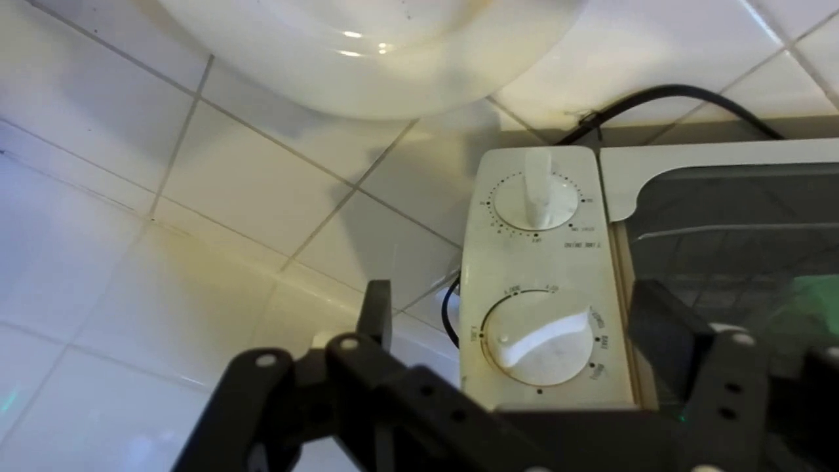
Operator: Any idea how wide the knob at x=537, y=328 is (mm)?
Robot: 41mm
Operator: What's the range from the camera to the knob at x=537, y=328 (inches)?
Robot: 7.1in
